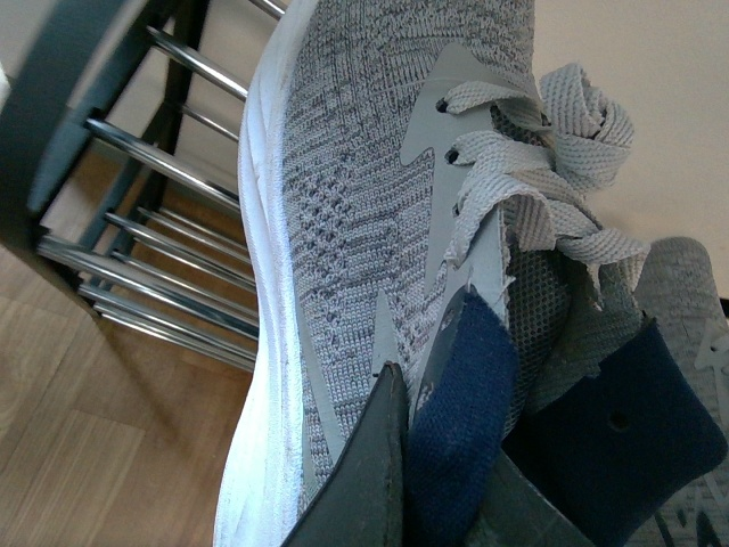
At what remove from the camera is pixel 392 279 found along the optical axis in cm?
10.1

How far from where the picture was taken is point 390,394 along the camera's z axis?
2.96 inches

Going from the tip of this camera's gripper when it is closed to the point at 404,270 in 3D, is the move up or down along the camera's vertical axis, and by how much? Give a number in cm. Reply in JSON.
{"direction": "up", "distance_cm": 2.3}

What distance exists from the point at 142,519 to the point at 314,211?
710 mm

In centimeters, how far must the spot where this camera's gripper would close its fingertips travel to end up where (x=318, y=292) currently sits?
3.0

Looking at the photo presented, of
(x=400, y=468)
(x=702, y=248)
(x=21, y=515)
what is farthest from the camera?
(x=21, y=515)

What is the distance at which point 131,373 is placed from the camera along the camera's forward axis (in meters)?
0.677

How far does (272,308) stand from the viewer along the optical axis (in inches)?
4.92

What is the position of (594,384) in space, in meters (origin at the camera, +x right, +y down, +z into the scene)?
(0.053, 0.025, 0.104)

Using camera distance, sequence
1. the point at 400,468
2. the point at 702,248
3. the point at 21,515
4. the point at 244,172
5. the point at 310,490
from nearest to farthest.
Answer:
the point at 400,468
the point at 310,490
the point at 244,172
the point at 702,248
the point at 21,515

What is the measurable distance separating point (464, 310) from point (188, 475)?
735 mm

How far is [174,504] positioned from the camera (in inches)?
26.31

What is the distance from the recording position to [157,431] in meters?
0.678

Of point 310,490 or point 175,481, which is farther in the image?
point 175,481

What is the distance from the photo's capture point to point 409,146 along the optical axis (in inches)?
4.41

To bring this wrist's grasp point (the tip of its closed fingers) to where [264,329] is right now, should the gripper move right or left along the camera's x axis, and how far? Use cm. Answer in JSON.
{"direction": "left", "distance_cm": 3.7}

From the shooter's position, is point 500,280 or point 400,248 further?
point 400,248

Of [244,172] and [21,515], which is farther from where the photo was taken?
[21,515]

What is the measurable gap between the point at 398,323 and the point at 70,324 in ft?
2.322

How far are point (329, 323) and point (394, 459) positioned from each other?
49 mm

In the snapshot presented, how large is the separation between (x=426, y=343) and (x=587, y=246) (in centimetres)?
3.8

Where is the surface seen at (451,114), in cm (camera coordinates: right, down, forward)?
(2.1, -3.8, 10.6)

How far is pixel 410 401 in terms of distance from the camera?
0.246 feet

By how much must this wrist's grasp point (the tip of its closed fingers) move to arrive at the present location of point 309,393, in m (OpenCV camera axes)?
(-0.022, 0.006, 0.007)

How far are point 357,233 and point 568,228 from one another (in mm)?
48

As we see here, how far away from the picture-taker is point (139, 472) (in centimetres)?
65.8

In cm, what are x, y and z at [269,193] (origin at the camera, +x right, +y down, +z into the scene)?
(-2.7, -2.5, 13.2)
